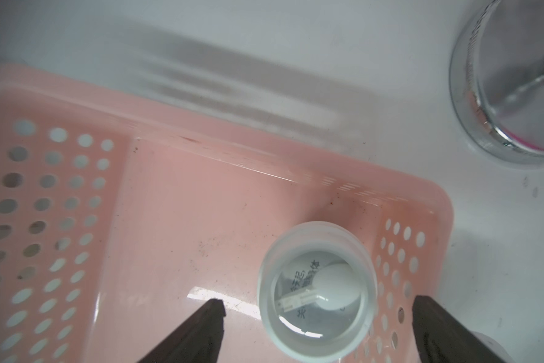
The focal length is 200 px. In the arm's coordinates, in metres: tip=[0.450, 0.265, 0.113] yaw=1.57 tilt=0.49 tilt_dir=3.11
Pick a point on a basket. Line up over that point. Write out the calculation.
Basket: at (148, 197)
Spot straight below the gripper: (310, 281)
Offset right in the picture ≈ -0.145 m
Offset up in the picture ≈ 0.043 m
Picture right, in the arm's axes = (cos(yaw), sin(yaw)) = (cos(1.57), sin(1.57)) = (0.001, 1.000)
Picture up, in the arm's axes = (-sin(yaw), cos(yaw)) = (-1.000, 0.001)
Move = offset right * picture right + offset up * picture up = -0.145 * (0.001, 1.000) + 0.043 * (-1.000, 0.001) = (-0.043, -0.145) m
New position = tip + move = (0.450, 0.265) + (-0.043, -0.145) = (0.407, 0.120) m
Distance to move = sqrt((-0.043)^2 + (-0.145)^2) = 0.151 m
Lined up before the move (within 0.02 m)? 0.151 >= 0.02, so no
